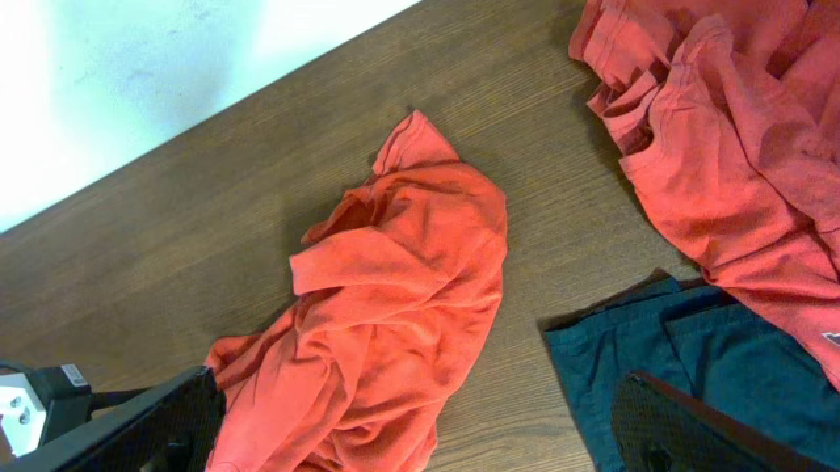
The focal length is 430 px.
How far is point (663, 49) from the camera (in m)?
0.335
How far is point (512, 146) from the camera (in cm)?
38.7
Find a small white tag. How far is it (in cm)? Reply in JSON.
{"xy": [74, 375], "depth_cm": 30.5}
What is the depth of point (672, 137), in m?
0.324
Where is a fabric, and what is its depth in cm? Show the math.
Position in the image: (339, 382)
Edges: (293, 273), (446, 399)
Apparent size = √((446 − 293)² + (399 − 273)²) = 198 px
Physical size ≈ 16.4 cm
Depth = focal length × physical size / apparent size = 430 × 16.4 / 198 = 35.6 cm
